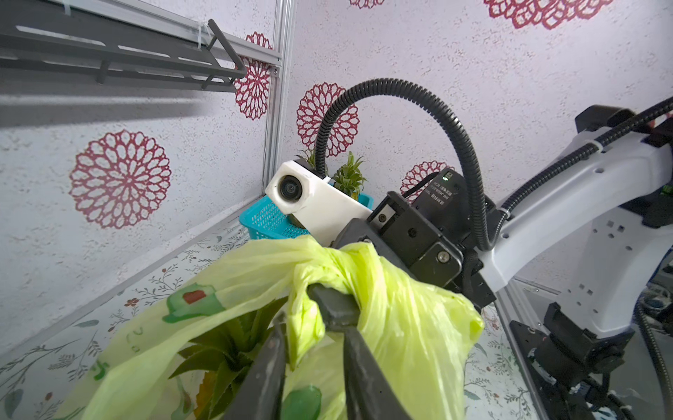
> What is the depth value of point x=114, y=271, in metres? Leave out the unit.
0.424
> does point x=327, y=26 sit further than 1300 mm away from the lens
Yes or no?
No
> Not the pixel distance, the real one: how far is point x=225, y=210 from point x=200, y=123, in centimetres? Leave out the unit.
24.6
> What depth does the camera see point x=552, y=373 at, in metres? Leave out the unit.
0.418
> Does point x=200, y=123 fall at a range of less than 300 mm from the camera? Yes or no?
No
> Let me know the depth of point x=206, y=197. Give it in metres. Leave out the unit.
0.596
